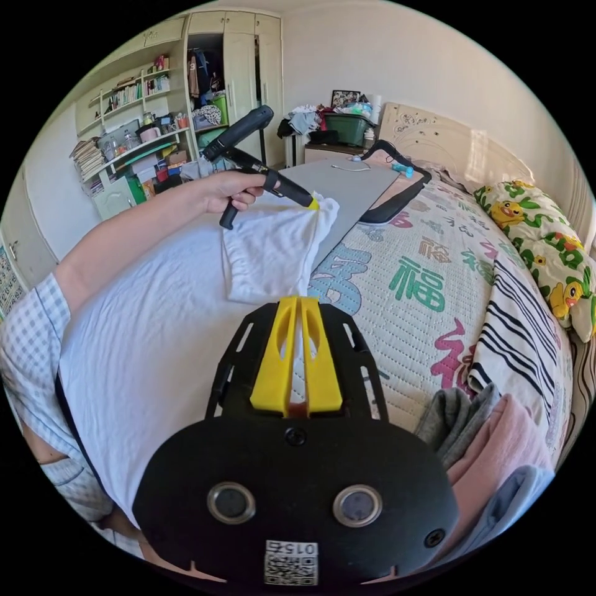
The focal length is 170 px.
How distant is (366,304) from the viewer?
0.24 m

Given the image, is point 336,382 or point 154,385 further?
point 154,385

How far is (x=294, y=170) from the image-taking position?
712mm

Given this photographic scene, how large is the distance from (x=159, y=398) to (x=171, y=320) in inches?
4.36

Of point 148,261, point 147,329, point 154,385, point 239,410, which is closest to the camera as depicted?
point 239,410

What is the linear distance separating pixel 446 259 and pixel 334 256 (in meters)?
0.27

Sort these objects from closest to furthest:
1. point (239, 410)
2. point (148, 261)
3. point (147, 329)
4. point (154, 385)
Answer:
point (239, 410), point (154, 385), point (147, 329), point (148, 261)

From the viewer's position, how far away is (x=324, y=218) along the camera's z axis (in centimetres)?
34.5

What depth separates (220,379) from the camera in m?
0.07

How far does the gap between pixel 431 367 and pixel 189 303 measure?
1.140 ft

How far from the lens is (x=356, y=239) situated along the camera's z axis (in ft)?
1.11

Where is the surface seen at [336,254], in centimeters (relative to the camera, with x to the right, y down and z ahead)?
(7.3, -8.6, 30.7)

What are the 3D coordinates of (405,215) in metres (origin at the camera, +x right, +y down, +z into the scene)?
(0.329, -0.260, 0.427)

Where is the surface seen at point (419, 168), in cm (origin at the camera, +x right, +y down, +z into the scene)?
(105.6, -114.0, 100.8)

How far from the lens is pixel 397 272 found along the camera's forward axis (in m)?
0.28

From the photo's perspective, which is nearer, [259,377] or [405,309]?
[259,377]

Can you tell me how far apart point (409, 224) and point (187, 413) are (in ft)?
1.96

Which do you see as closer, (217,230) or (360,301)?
(360,301)

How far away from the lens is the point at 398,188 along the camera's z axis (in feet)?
2.03

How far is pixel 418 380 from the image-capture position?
169mm

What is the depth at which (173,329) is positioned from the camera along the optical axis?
207mm

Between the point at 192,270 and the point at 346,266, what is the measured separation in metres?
0.27

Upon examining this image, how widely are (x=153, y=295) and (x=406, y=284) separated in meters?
0.43
